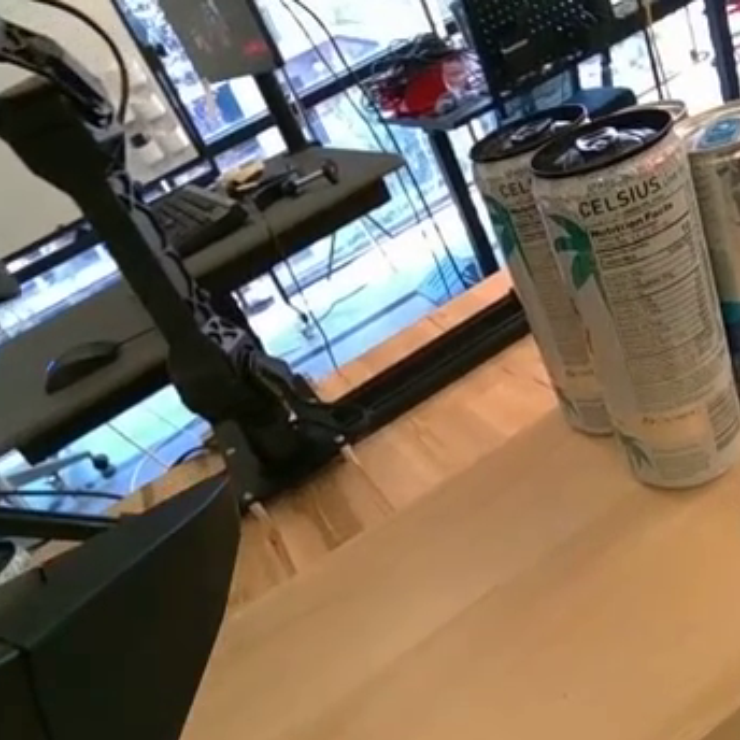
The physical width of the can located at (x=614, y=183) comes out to 2.0 inches.
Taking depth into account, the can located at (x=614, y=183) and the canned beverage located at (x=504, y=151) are 2.9 inches apart.
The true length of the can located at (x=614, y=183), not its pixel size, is 6.3 inches.
